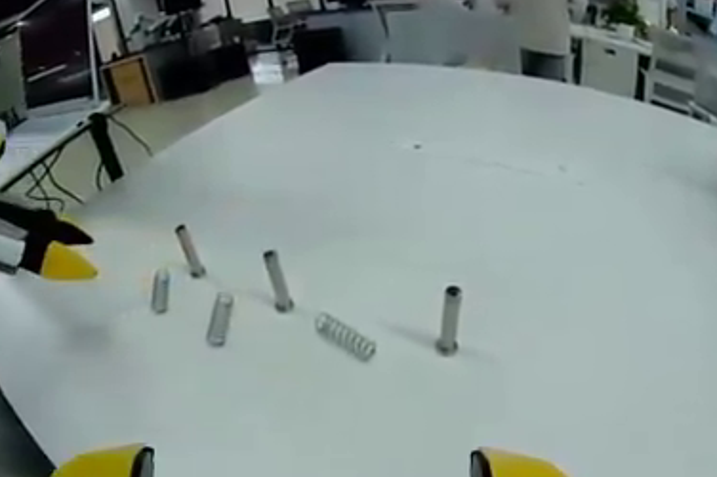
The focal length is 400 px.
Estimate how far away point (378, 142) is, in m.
0.598
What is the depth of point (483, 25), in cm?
105.5
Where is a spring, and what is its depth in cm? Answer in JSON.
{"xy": [332, 329], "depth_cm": 31.7}
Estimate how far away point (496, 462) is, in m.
0.090
